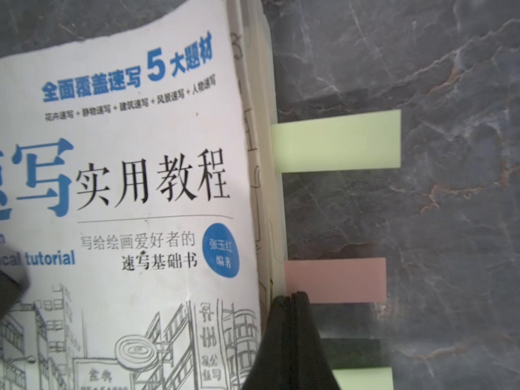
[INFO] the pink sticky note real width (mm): 20
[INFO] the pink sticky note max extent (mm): 46
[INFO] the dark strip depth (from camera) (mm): 108
